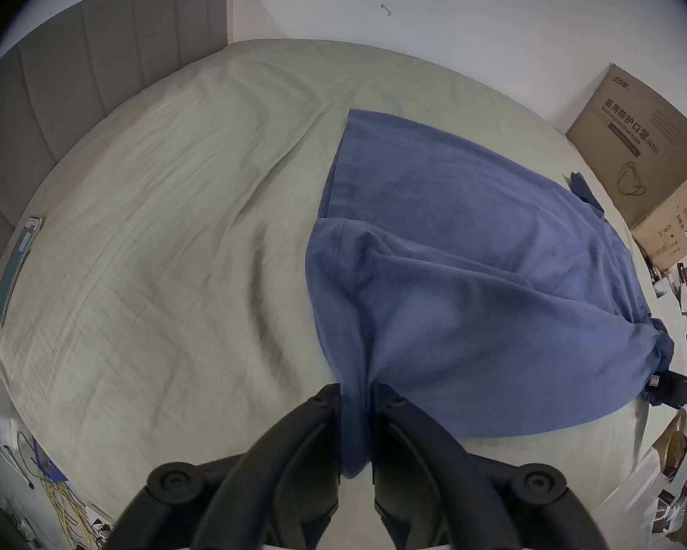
Could you check which is nearer to the camera, the spot at (x=277, y=167) or the spot at (x=248, y=255)? Answer: The spot at (x=248, y=255) is closer.
what is distance of the spot at (x=500, y=93) to the camera Answer: Roughly 23.6 in.
How far does the spot at (x=272, y=159) lie from the point of view of this shot? Answer: The spot at (x=272, y=159) sits about 8.3 in away.
